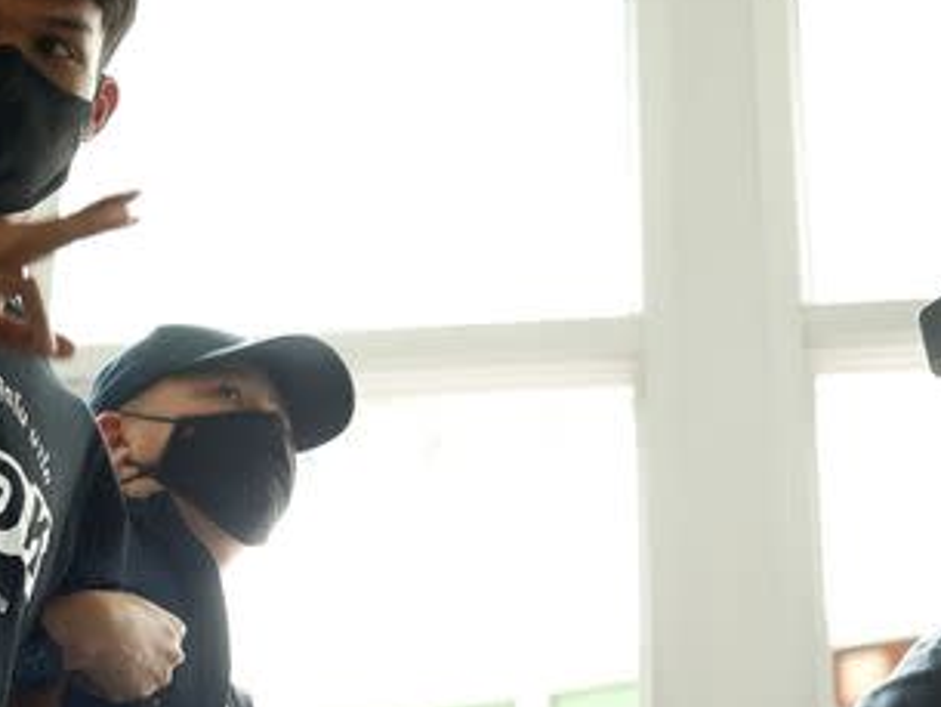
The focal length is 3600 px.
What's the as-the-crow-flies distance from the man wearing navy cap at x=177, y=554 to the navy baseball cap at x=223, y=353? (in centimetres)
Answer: 21.0 centimetres
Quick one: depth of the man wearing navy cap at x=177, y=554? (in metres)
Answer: 3.266 metres
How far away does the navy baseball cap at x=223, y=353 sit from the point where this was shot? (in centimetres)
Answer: 334.9 centimetres
